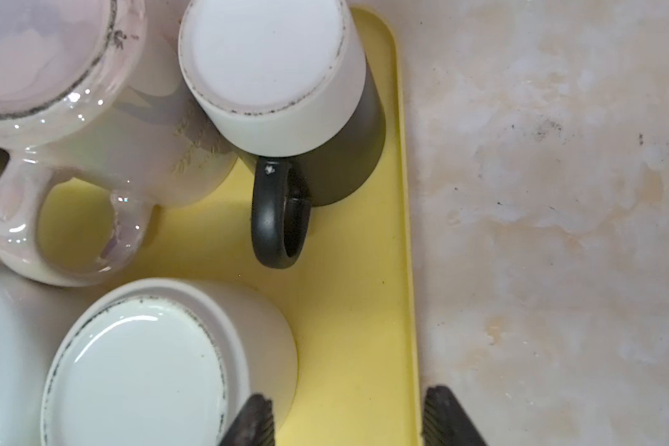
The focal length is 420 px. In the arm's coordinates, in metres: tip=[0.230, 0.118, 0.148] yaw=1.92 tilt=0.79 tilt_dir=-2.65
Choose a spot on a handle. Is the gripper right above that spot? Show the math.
Handle: pixel (27, 180)
Going straight down, the gripper lands at: (380, 358)
Offset right in the image ≈ -0.126 m
Offset up in the image ≈ 0.066 m
Image right, in the arm's axes = (cos(yaw), sin(yaw)) = (cos(1.92), sin(1.92)) = (-0.342, 0.940)
Image up, in the arm's axes = (-sin(yaw), cos(yaw)) = (-0.940, -0.342)
Move = offset right × image right + offset up × image up = -0.126 × (-0.342, 0.940) + 0.066 × (-0.940, -0.342) = (-0.019, -0.141) m
Target = tip + move = (0.230, 0.118) + (-0.019, -0.141) = (0.211, -0.023) m
Length of the move = √((-0.019)² + (-0.141)²) = 0.142 m
Lined up (within 0.02 m)? 0.142 ≥ 0.02, so no
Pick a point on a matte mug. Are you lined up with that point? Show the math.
Matte mug: pixel (274, 68)
Going straight down, the gripper lands at: (380, 358)
Offset right in the image ≈ -0.029 m
Offset up in the image ≈ 0.101 m
Image right, in the arm's axes = (cos(yaw), sin(yaw)) = (cos(1.92), sin(1.92)) = (-0.342, 0.940)
Image up, in the arm's axes = (-sin(yaw), cos(yaw)) = (-0.940, -0.342)
Move = offset right × image right + offset up × image up = -0.029 × (-0.342, 0.940) + 0.101 × (-0.940, -0.342) = (-0.085, -0.062) m
Target = tip + move = (0.230, 0.118) + (-0.085, -0.062) = (0.145, 0.056) m
Length of the move = √((-0.085)² + (-0.062)²) = 0.105 m
Lined up (within 0.02 m)? 0.105 ≥ 0.02, so no
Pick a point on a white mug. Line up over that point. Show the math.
White mug: pixel (60, 81)
Going straight down, the gripper lands at: (380, 358)
Offset right in the image ≈ -0.101 m
Offset up in the image ≈ 0.093 m
Image right, in the arm's axes = (cos(yaw), sin(yaw)) = (cos(1.92), sin(1.92)) = (-0.342, 0.940)
Image up, in the arm's axes = (-sin(yaw), cos(yaw)) = (-0.940, -0.342)
Move = offset right × image right + offset up × image up = -0.101 × (-0.342, 0.940) + 0.093 × (-0.940, -0.342) = (-0.053, -0.127) m
Target = tip + move = (0.230, 0.118) + (-0.053, -0.127) = (0.177, -0.009) m
Length of the move = √((-0.053)² + (-0.127)²) = 0.138 m
Lined up already (within 0.02 m)? 0.138 ≥ 0.02, so no
